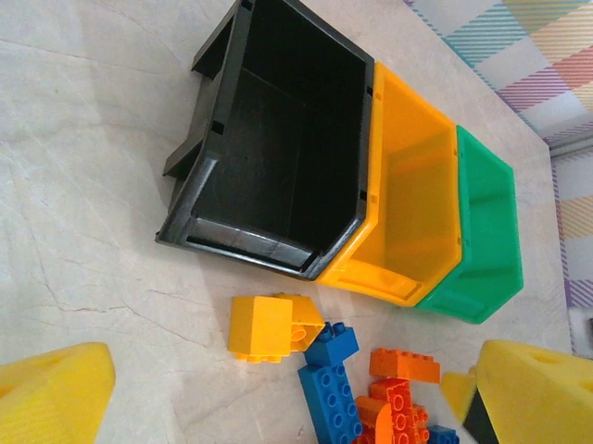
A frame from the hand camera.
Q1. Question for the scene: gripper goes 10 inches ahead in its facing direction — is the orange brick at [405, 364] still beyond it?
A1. No

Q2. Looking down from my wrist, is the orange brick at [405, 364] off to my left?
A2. No

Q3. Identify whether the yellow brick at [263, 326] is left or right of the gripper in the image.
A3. left

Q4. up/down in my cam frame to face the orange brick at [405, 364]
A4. down

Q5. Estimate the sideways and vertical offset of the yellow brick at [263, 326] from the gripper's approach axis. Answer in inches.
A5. 0.7 left, then 3.7 down

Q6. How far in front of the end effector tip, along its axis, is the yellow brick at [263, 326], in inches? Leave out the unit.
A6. 4.6

